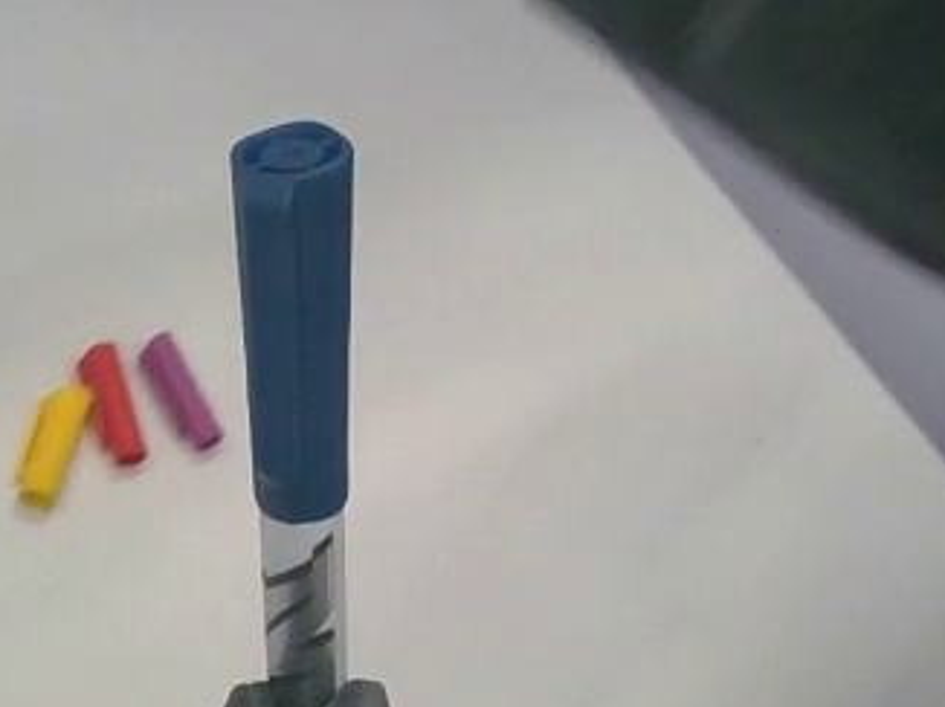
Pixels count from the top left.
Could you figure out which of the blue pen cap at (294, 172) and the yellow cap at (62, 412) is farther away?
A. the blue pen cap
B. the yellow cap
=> B.
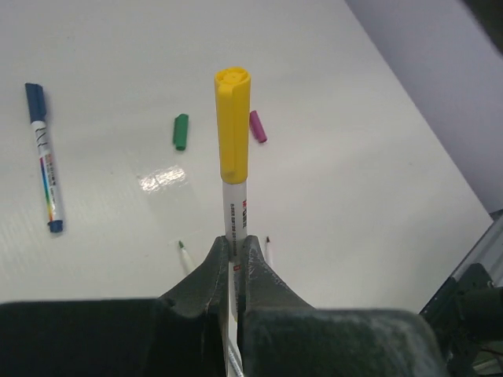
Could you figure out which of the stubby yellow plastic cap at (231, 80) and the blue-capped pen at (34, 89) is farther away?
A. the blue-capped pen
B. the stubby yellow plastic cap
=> A.
